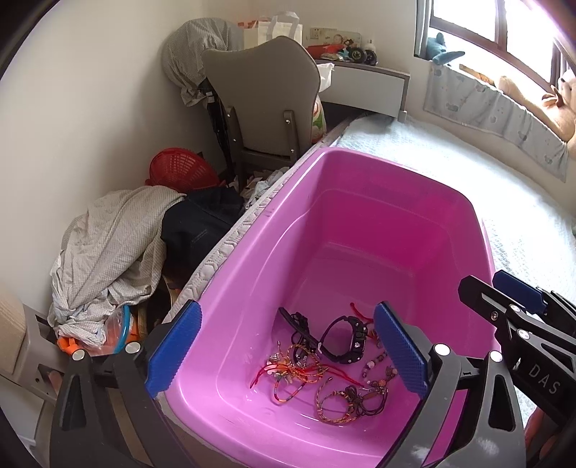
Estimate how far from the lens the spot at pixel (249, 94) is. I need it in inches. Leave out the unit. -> 25.8
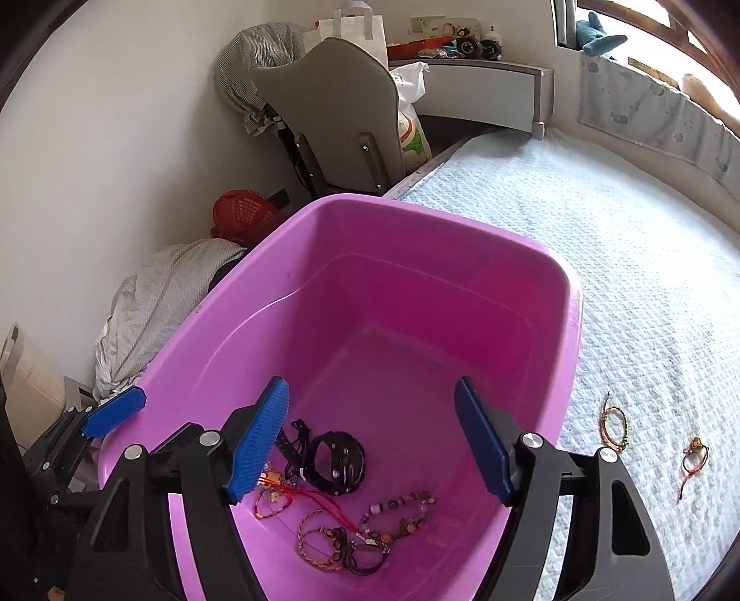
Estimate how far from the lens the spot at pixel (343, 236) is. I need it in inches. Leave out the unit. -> 10.9
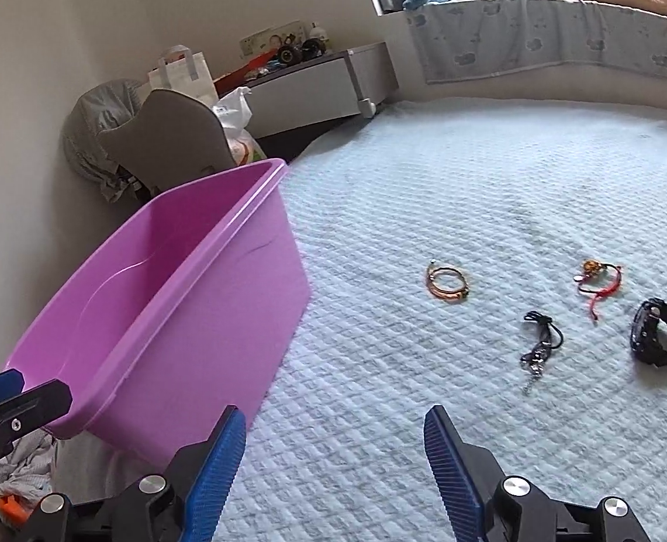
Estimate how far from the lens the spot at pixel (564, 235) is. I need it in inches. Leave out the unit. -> 16.7
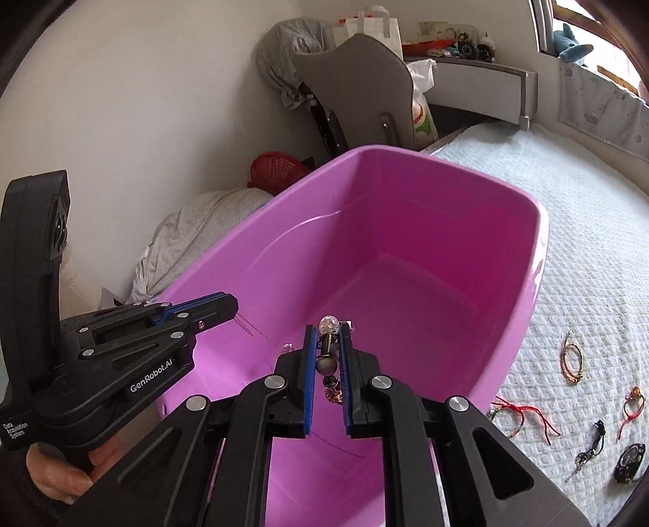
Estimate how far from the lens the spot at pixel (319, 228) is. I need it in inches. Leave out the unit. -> 12.2
